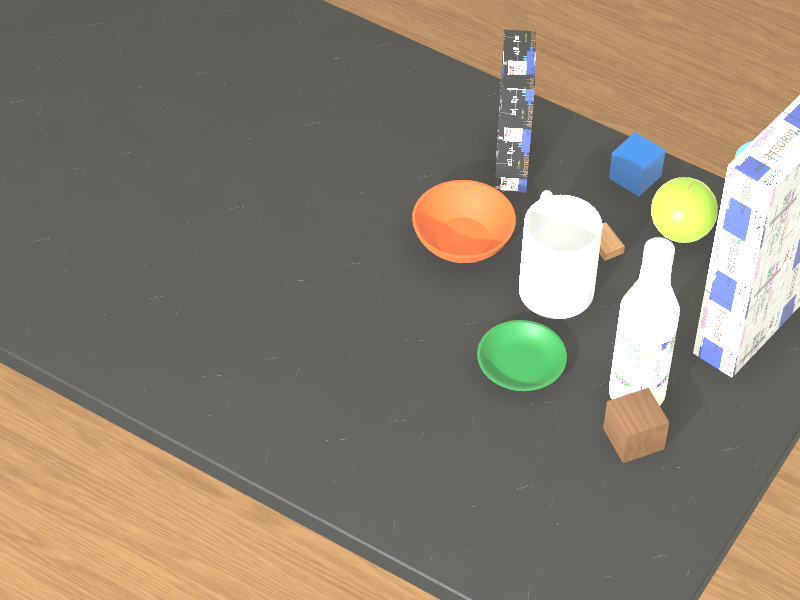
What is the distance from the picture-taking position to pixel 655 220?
2.443 metres

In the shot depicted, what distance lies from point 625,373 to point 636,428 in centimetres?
6.3

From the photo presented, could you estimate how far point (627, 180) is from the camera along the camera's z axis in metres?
2.505

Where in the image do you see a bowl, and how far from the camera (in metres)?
[463,220], 2.478 metres

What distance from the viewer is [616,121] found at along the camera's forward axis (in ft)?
12.589

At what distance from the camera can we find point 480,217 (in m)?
2.477

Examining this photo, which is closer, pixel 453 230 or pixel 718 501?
pixel 718 501

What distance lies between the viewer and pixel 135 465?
132.56 inches

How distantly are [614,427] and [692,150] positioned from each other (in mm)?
1601

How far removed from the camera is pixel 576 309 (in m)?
2.390

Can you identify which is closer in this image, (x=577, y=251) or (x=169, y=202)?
(x=577, y=251)

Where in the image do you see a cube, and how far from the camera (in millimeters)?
[635, 425], 2247 millimeters

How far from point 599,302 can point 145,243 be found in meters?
0.508

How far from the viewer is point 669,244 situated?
216.0cm

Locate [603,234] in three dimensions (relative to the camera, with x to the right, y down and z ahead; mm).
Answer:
(226, -73, 2453)

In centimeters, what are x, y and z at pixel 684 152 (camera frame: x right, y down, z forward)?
(48.9, -25.3, 379.2)

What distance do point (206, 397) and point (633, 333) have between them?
45.6 centimetres

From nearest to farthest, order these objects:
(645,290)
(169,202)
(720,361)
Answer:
1. (645,290)
2. (720,361)
3. (169,202)

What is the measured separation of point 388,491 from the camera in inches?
88.59
